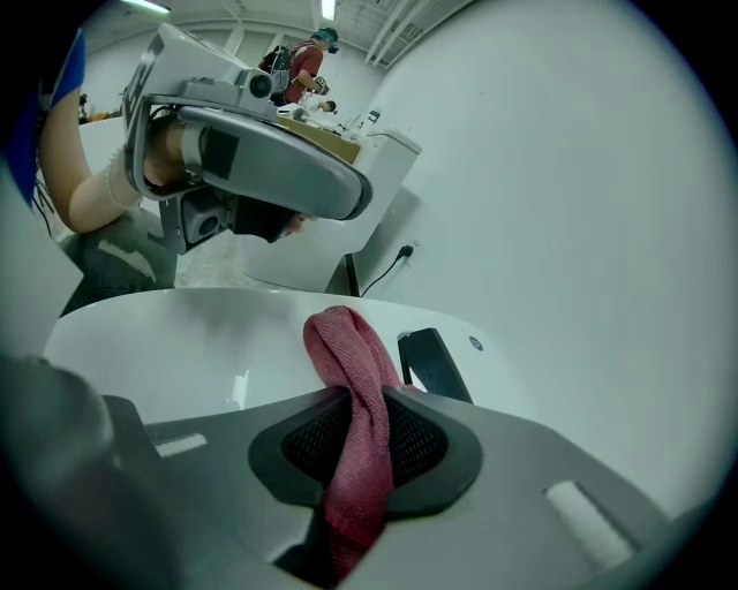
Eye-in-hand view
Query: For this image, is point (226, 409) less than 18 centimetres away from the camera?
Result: Yes.
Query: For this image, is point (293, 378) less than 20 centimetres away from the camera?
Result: Yes.
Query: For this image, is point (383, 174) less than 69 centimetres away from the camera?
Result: Yes.
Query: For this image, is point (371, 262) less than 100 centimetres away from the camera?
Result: Yes.
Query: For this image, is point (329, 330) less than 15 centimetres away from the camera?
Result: Yes.
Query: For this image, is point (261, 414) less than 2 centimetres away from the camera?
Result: No.
